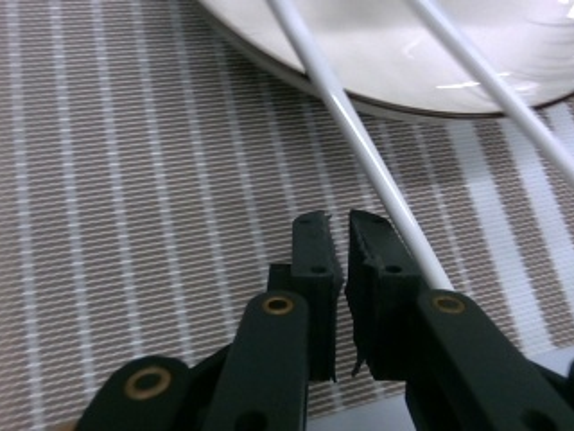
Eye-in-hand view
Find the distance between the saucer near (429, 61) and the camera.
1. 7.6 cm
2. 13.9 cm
2. 13.9 cm
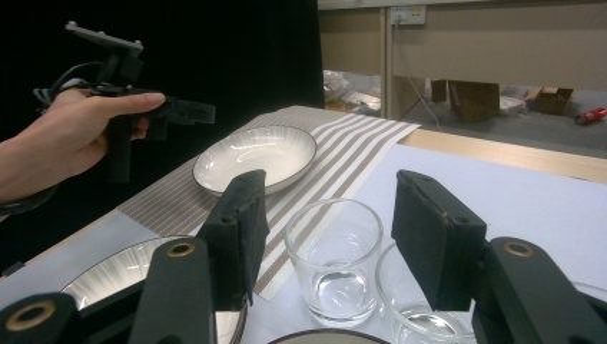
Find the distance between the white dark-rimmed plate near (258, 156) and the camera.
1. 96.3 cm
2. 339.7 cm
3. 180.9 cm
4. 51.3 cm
4. 51.3 cm
